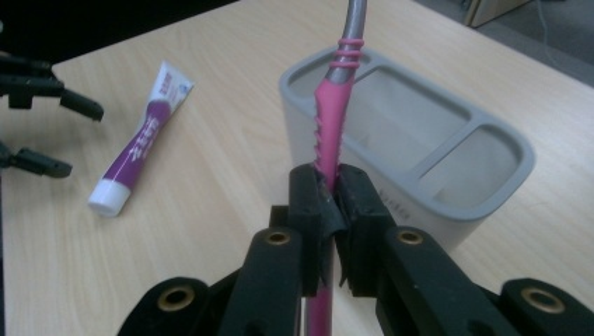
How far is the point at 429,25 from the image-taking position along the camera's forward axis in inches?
17.60

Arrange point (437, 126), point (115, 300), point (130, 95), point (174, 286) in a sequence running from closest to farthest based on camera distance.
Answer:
point (174, 286)
point (437, 126)
point (115, 300)
point (130, 95)

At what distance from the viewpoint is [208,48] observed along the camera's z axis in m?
0.443

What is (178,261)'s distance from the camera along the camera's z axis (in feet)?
0.840

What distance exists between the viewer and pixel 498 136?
0.563 feet

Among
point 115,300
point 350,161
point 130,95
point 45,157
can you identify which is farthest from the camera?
point 130,95

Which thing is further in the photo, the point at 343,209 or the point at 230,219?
the point at 230,219

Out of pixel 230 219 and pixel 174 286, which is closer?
pixel 174 286

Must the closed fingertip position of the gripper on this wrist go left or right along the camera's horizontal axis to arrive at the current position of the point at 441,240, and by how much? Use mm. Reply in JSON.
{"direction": "right", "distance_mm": 70}

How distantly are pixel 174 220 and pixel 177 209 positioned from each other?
0.011m

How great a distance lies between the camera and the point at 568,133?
1.026ft

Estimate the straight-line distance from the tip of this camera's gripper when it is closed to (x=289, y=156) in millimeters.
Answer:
204

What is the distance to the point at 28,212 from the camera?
0.294 metres

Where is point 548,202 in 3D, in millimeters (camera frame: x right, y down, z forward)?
(224, 31, 268)

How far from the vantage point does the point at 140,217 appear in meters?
0.282

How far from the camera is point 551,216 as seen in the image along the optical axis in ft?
0.854

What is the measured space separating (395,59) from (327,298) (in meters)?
0.381

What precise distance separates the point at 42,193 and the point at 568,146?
0.531 metres

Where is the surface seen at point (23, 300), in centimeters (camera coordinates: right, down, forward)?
(-21.9, 10.6, 24.3)

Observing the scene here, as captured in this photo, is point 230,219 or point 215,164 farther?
point 215,164

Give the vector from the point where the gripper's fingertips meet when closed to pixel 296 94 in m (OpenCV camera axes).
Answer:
(-0.009, -0.058, 0.101)

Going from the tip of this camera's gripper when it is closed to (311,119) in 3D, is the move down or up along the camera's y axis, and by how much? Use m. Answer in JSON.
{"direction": "up", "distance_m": 0.035}

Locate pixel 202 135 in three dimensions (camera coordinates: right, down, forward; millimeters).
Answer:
(-105, -37, 341)

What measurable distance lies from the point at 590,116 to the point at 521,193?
145 millimetres

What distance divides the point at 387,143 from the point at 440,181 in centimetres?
5.3

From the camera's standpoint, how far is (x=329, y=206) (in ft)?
0.293

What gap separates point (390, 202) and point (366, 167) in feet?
0.082
